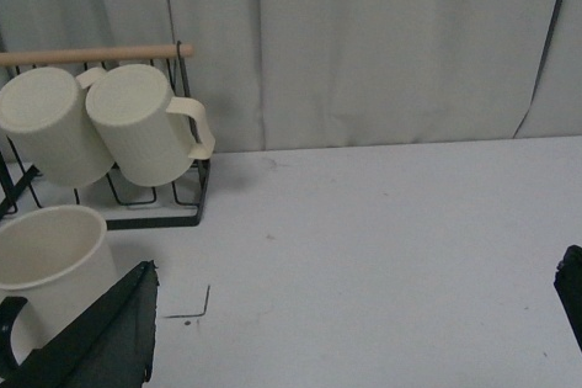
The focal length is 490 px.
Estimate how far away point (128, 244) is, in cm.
50.4
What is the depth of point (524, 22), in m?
0.550
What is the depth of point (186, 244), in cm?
50.2
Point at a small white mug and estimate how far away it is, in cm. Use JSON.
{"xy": [49, 258], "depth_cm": 41.7}
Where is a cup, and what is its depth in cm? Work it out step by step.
Pixel: (134, 110)
Edges: (120, 66), (182, 173)
Size in the image = √((182 - 120)² + (173 - 66)²) = 124 px
True size ≈ 11.7 cm
Distance from the camera = focal length · true size / size in the image = 490 · 11.7 / 124 = 46.2 cm
